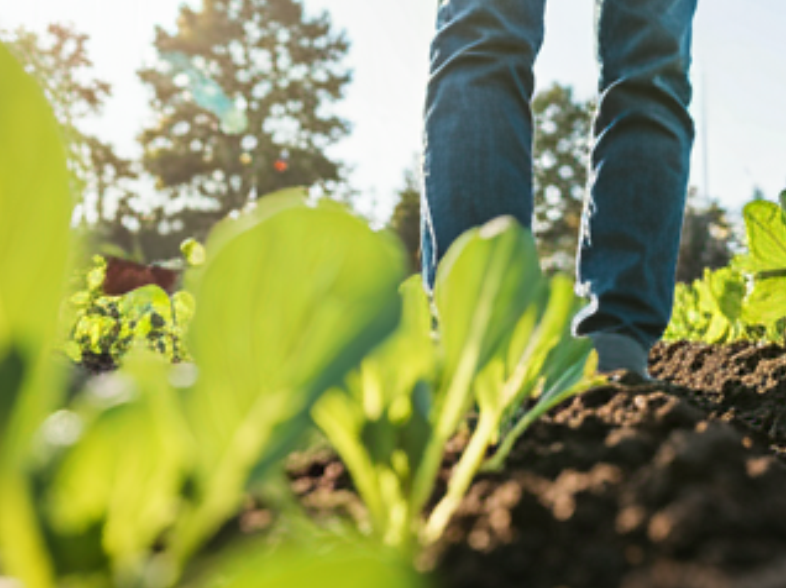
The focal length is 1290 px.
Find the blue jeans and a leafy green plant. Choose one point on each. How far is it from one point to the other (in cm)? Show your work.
Blue jeans: pixel (626, 80), depth ≈ 167.5 cm
Leafy green plant: pixel (458, 381), depth ≈ 68.3 cm
Offset in the image plane ≈ 23.3 cm
Depth offset = 167.5 - 68.3 = 99.2 cm
Distance = sqrt(offset in the image plane^2 + depth offset^2) = sqrt(23.3^2 + 99.2^2) = 101.9 cm
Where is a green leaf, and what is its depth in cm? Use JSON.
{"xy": [280, 332], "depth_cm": 54.5}
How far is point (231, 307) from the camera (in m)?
0.539
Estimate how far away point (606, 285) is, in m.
1.599
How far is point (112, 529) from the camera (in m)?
0.544
